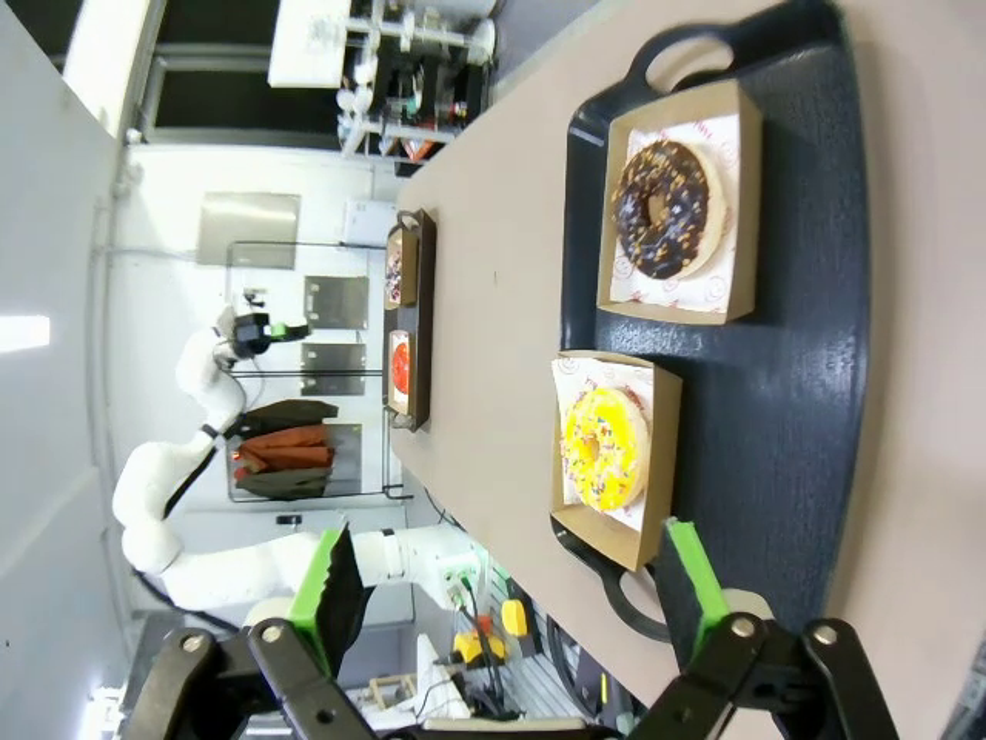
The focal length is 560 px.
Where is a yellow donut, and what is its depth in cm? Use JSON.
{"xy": [607, 440], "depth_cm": 39.8}
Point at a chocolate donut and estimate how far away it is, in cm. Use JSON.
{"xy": [666, 173], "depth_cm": 32.8}
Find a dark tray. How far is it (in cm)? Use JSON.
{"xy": [775, 378], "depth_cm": 29.6}
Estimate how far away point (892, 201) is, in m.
0.220
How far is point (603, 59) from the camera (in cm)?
45.1
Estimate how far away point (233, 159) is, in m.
3.966
